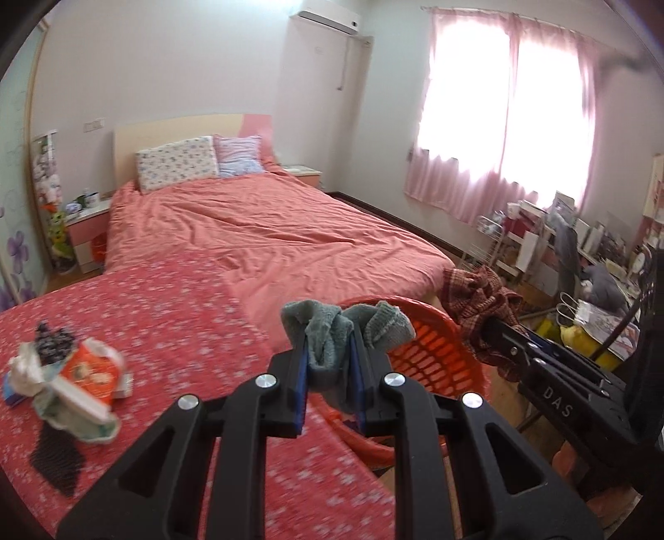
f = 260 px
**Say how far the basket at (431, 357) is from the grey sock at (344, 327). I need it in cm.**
36.4 cm.

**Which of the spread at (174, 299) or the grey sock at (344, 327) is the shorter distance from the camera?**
The grey sock.

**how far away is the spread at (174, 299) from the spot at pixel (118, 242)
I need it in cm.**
98.2 cm.

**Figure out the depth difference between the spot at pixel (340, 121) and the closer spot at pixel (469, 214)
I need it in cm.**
66.2 cm.

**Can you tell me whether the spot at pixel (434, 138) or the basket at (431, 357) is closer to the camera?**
The basket at (431, 357).

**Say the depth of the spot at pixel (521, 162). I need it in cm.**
147.6 cm.

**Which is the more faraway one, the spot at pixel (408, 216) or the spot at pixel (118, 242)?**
The spot at pixel (408, 216).

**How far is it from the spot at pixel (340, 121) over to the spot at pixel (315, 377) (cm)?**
308.6 cm.

